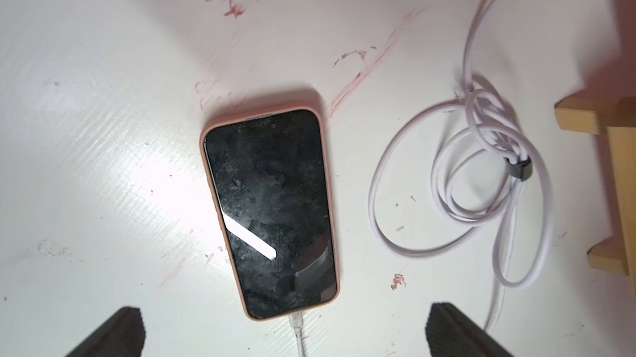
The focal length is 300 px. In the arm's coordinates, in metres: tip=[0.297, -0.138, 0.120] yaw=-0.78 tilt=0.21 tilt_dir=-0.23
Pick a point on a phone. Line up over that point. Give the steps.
Phone: at (263, 151)
Going straight down, the gripper lands at: (256, 176)
Gap right in the picture ≈ 0.005 m
Gap up in the picture ≈ 0.015 m
Picture right, in the arm's axes = (cos(yaw), sin(yaw)) = (cos(-0.78), sin(-0.78)) = (0.711, -0.703)
Picture up, in the arm's axes = (-sin(yaw), cos(yaw)) = (0.703, 0.711)
Move = gap right × picture right + gap up × picture up = 0.005 × (0.711, -0.703) + 0.015 × (0.703, 0.711) = (0.014, 0.007) m
Target = tip + move = (0.297, -0.138) + (0.014, 0.007) = (0.311, -0.131) m
Distance to move = √(0.014² + 0.007²) = 0.016 m
Lined up before moving (within 0.02 m)? 0.016 < 0.02, so yes
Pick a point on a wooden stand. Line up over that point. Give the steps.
Wooden stand: at (624, 119)
Going straight down, the gripper lands at: (256, 176)
Gap right in the picture ≈ 0.208 m
Gap up in the picture ≈ 0.034 m
Picture right, in the arm's axes = (cos(yaw), sin(yaw)) = (cos(-0.78), sin(-0.78)) = (0.711, -0.703)
Picture up, in the arm's axes = (-sin(yaw), cos(yaw)) = (0.703, 0.711)
Move = gap right × picture right + gap up × picture up = 0.208 × (0.711, -0.703) + 0.034 × (0.703, 0.711) = (0.172, -0.122) m
Target = tip + move = (0.297, -0.138) + (0.172, -0.122) = (0.469, -0.260) m
Distance to move = √(0.172² + (-0.122)²) = 0.211 m
Lined up before moving (within 0.02 m)? 0.211 ≥ 0.02, so no
